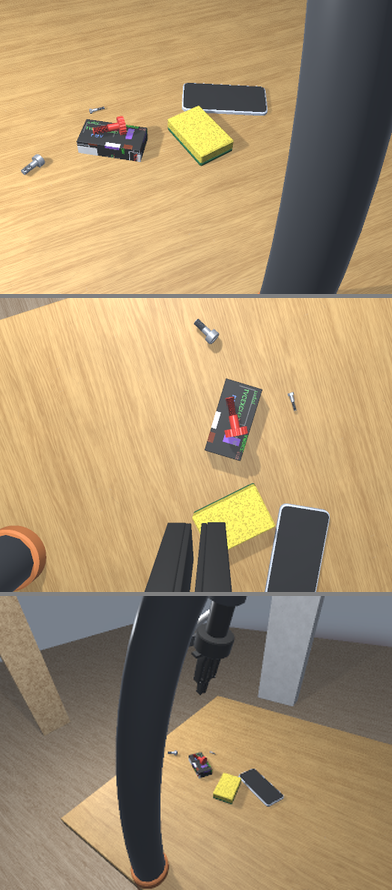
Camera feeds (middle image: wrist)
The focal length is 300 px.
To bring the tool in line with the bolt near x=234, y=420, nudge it right.
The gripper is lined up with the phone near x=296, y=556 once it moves 11.5 centimeters right and 24.5 centimeters down.
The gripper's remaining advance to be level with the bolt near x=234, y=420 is 27.2 centimeters.
